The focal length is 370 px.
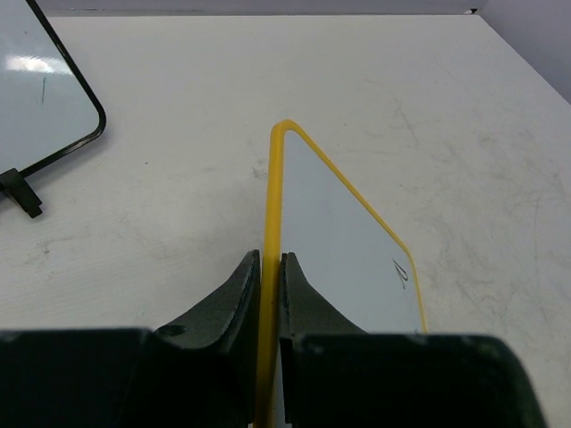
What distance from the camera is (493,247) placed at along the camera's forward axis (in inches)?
15.80

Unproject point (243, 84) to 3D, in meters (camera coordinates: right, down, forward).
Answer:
(-0.049, -0.151, 0.426)

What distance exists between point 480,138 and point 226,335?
53.7 centimetres

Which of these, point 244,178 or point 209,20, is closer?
point 244,178

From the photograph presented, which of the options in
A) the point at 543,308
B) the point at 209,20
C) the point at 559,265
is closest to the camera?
the point at 543,308

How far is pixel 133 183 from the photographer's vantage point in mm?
319

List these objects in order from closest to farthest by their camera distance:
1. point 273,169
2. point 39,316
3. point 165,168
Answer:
point 273,169, point 39,316, point 165,168

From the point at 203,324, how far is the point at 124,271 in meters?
0.228

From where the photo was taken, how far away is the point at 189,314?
84mm

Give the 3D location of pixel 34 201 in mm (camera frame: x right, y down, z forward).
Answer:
(-185, -9, 266)

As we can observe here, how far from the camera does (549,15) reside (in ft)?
2.214

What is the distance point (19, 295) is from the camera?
249 millimetres

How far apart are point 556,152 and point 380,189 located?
0.340 meters

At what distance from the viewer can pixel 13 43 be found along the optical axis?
0.265 m

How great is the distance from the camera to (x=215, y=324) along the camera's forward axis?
78 mm

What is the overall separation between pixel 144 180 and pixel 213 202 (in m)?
0.063

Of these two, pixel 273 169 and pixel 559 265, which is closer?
pixel 273 169

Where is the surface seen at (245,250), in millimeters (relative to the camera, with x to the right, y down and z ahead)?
(-34, 31, 316)

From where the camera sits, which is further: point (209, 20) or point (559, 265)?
point (209, 20)

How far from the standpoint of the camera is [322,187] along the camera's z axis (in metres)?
0.214

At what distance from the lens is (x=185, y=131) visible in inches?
14.39

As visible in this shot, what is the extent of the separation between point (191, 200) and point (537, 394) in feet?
1.163

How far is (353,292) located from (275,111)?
0.876 feet
